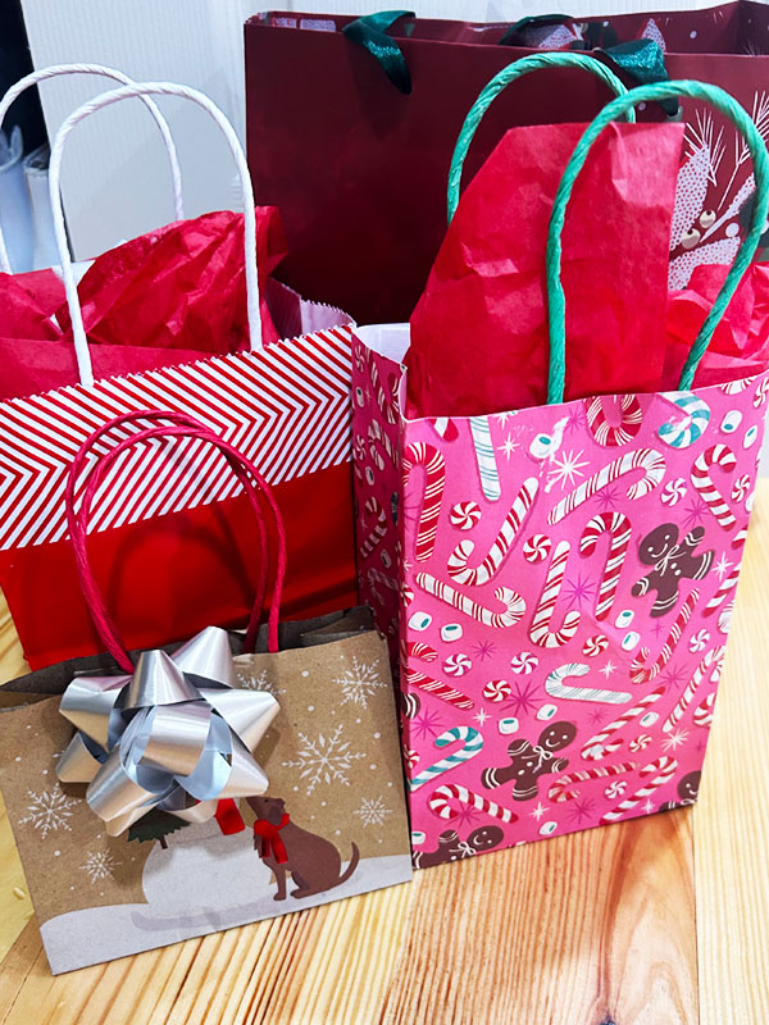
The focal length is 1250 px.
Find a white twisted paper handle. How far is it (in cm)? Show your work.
Position in the image: (59, 213)
Edges: (90, 385), (164, 82)
Apparent size = √((164 - 90)² + (385 - 82)²) = 312 px
Physical size ≈ 13.4 cm
Distance from the camera = focal length × physical size / apparent size = 1250 × 13.4 / 312 = 53.7 cm
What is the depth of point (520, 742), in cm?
54.2
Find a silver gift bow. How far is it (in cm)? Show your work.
Position in the image: (167, 734)
Edges: (57, 773), (272, 696)
Apparent size = √((272 - 57)² + (773 - 696)²) = 228 px
Physical size ≈ 8.8 cm
Distance from the camera = focal length × physical size / apparent size = 1250 × 8.8 / 228 = 48.2 cm
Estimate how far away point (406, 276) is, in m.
0.689
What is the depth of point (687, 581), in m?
0.526
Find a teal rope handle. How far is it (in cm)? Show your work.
Position in the image: (500, 86)
Edges: (449, 169), (586, 55)
Apparent size = √((586 - 449)² + (169 - 55)²) = 178 px
Physical size ≈ 7.0 cm
Distance from the camera = focal length × physical size / apparent size = 1250 × 7.0 / 178 = 49.2 cm
